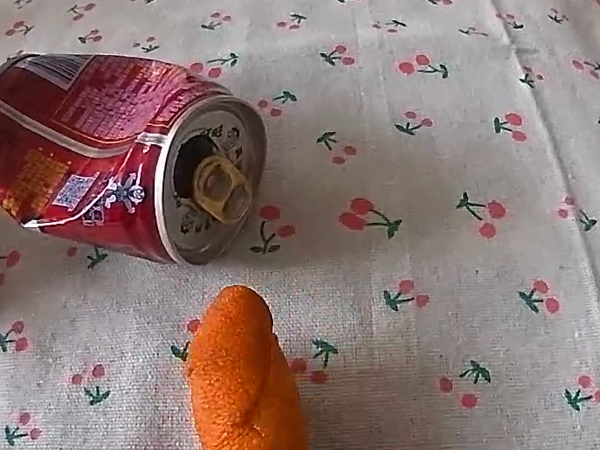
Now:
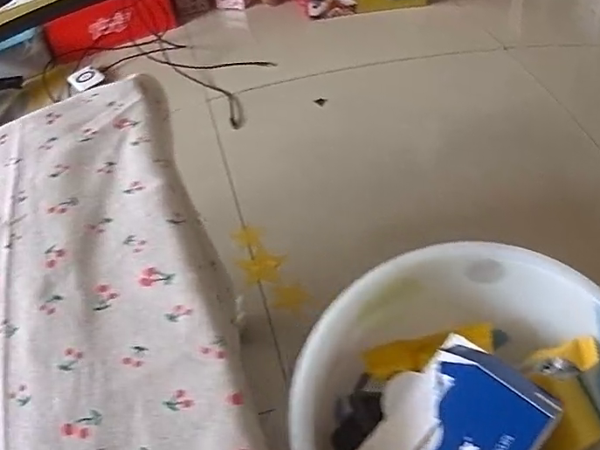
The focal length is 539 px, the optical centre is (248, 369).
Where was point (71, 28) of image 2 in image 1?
out of view
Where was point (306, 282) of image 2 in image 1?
hidden
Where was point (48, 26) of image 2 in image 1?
out of view
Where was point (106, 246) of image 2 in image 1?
out of view
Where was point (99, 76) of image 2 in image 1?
out of view
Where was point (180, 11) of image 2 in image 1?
out of view
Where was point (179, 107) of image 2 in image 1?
hidden
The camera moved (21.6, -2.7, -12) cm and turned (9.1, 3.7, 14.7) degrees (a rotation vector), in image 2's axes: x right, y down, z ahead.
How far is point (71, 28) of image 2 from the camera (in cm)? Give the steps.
Same point in image 1: out of view, so can't triangulate
Depth by eye ≈ 96.4 cm
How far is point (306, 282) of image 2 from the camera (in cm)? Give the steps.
Same point in image 1: hidden, so can't triangulate
Depth by eye ≈ 65.0 cm
